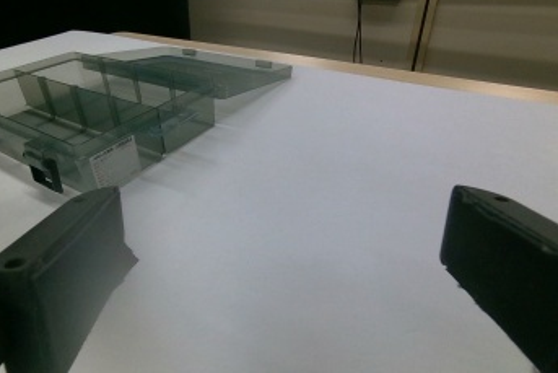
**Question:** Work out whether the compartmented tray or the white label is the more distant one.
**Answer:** compartmented tray

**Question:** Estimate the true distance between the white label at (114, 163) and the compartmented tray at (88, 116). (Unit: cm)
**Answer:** 9.9

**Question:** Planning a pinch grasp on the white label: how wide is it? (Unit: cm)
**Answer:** 3.2

